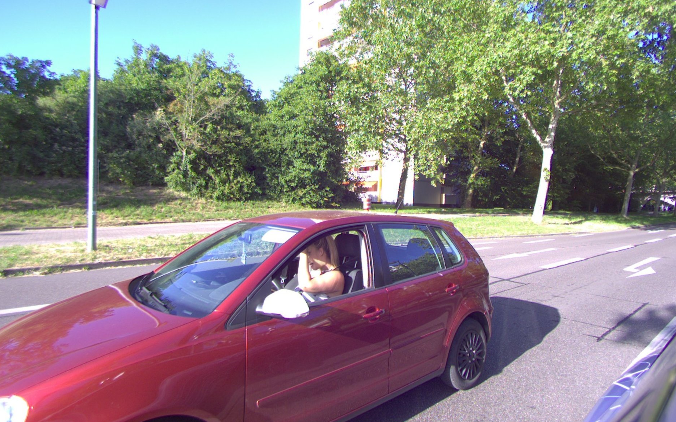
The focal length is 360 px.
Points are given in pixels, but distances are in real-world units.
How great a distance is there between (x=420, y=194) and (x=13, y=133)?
39187 millimetres

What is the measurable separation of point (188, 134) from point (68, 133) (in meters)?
5.62

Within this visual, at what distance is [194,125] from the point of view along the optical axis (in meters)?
18.5

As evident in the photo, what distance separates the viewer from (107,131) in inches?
769

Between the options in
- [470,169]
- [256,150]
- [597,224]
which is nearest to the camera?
[256,150]

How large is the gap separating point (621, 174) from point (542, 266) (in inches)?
2258

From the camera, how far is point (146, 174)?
19181 mm

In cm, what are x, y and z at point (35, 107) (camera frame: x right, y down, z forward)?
(-1471, -486, 1731)

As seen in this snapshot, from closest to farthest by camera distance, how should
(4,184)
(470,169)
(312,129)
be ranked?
1. (4,184)
2. (312,129)
3. (470,169)

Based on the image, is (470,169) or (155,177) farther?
(470,169)

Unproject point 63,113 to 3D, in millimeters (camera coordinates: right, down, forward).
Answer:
(-14660, -5017, 19045)

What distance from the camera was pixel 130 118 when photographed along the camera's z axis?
21.1 meters

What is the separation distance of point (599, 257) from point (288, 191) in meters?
15.8

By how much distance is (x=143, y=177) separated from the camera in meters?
19.0

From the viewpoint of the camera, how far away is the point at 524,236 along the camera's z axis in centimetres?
1757

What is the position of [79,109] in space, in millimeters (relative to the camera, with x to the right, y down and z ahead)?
(-13199, -4987, 18144)

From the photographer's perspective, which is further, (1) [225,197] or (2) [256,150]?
(2) [256,150]

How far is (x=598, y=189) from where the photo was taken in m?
48.2

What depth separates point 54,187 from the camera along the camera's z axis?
16697 mm

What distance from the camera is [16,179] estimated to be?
54.4 feet

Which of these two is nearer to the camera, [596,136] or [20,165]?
[20,165]

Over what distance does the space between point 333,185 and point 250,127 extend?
21.0 ft

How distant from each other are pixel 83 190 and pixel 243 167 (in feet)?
25.6
